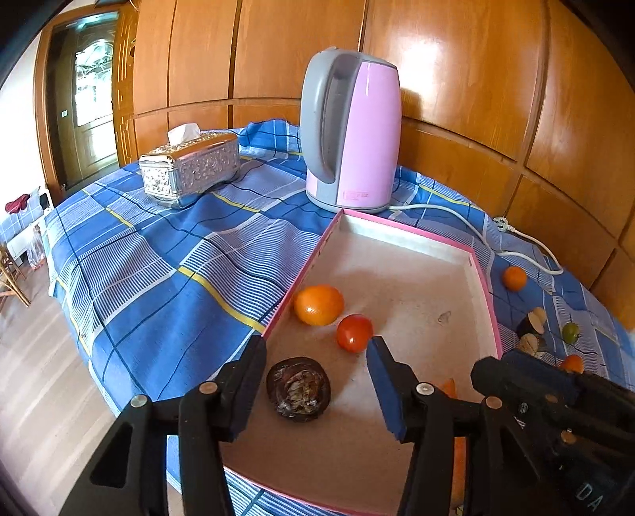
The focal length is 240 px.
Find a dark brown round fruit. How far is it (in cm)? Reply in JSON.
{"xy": [298, 386], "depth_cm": 13.8}
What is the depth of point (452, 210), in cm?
43.9
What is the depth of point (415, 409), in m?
0.069
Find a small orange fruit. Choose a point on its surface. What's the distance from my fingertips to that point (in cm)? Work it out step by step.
Where the fingertips would meet: at (314, 339), depth ~ 13.1 cm
Small orange fruit: at (318, 305), depth ~ 18.2 cm
Ahead = object depth - fingertip depth = 18.2 - 13.1 = 5.1 cm
Right of the fingertips ~ 0.3 cm
Down from the fingertips ~ -1.3 cm
Straight-line distance = sqrt(ahead**2 + right**2 + down**2) = sqrt(5.1**2 + 0.3**2 + (-1.3)**2) = 5.3 cm
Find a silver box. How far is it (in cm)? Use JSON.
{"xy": [179, 172], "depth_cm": 31.5}
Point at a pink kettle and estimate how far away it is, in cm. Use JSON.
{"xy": [351, 95], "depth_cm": 24.3}
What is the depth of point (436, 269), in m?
0.276
